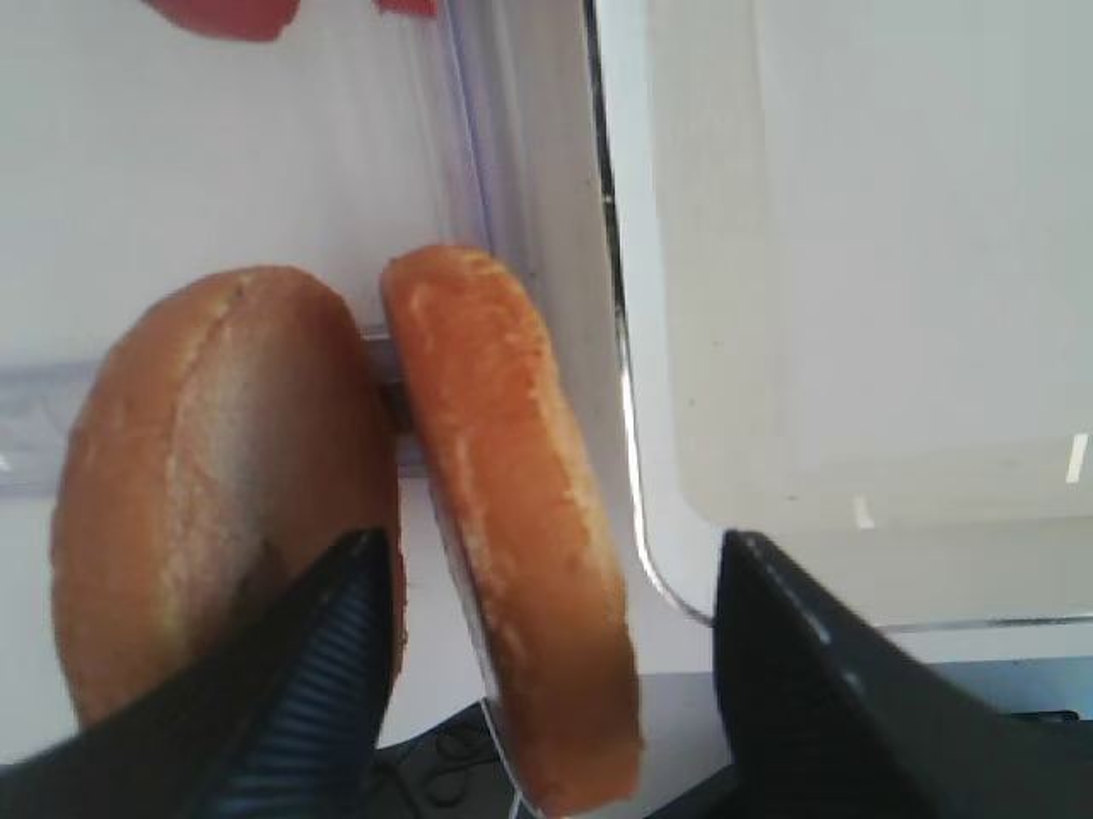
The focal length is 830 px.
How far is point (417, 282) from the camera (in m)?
0.11
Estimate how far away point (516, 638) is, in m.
0.10
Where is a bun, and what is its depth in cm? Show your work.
Location: (499, 430)
Opposite edges: (458, 542), (600, 504)
Size in the image = sqrt((600 - 458)**2 + (542 - 504)**2) = 147 px
Real size ~ 1.8 cm
Distance = focal length * real size / size in the image = 830 * 1.8 / 147 = 10.2 cm
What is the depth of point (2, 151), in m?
0.17
